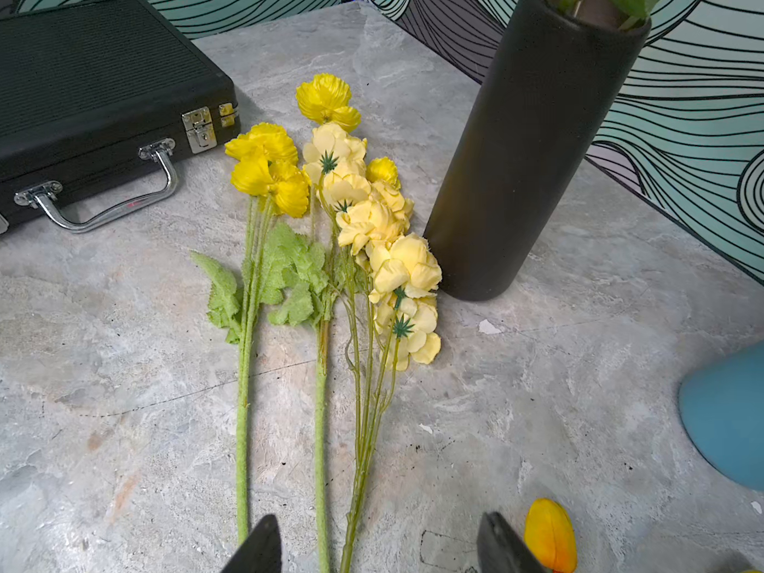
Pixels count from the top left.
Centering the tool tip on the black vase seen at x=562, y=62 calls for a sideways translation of ten centimetres right.
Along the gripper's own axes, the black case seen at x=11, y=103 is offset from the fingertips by thirty-one centimetres left, eleven centimetres up and thirty centimetres forward.
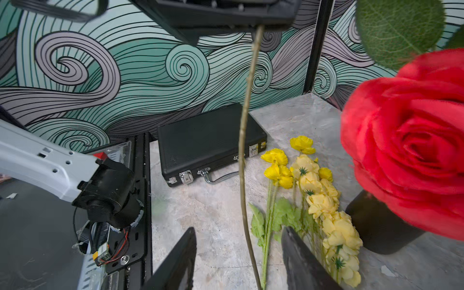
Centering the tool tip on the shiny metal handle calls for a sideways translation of nine centimetres left.
